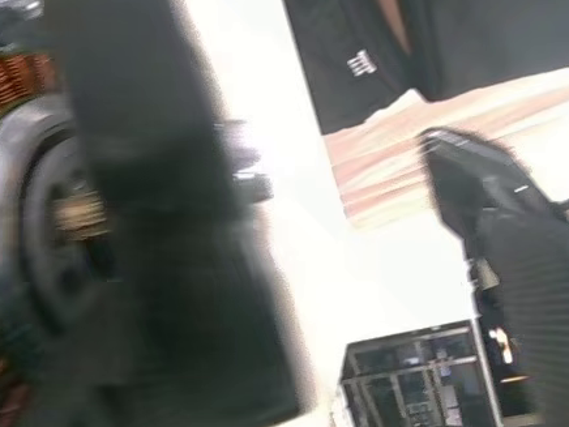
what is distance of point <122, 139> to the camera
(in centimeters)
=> 6 centimeters
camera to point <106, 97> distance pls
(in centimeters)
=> 6 centimeters
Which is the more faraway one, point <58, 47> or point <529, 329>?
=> point <529, 329>
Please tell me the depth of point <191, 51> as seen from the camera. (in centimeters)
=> 6 centimeters
